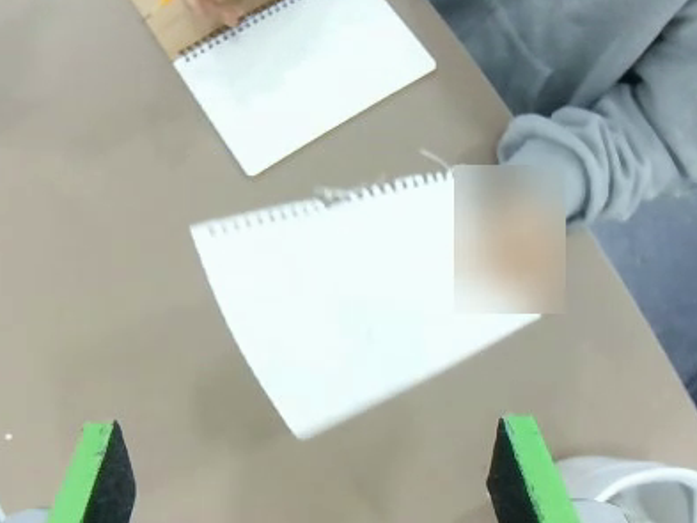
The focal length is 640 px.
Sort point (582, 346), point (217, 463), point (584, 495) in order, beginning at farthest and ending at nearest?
1. point (582, 346)
2. point (217, 463)
3. point (584, 495)

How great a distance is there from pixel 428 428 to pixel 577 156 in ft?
0.855

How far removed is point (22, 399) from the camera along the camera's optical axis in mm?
512

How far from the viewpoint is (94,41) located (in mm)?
584

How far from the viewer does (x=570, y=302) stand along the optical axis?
561 mm

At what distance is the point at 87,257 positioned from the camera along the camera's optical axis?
21.30 inches

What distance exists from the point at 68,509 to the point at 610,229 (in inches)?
63.42

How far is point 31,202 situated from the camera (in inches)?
21.54

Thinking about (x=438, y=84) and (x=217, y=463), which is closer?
(x=217, y=463)

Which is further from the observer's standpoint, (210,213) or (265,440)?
(210,213)

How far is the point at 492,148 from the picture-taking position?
23.06 inches

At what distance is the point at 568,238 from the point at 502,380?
146mm

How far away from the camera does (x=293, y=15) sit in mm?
597

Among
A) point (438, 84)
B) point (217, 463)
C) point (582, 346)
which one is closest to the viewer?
point (217, 463)

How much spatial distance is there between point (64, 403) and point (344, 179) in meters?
0.316

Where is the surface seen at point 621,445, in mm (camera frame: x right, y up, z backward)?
(249, -168, -536)

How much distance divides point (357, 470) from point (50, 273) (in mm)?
320

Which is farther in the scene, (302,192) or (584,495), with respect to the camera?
(302,192)

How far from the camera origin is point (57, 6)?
1.936ft

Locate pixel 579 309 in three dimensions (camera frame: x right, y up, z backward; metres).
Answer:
(0.209, -0.043, -0.559)

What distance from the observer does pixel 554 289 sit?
561mm

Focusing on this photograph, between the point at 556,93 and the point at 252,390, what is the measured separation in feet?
1.363

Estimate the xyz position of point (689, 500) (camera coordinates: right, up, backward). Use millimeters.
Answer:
(259, -181, -420)
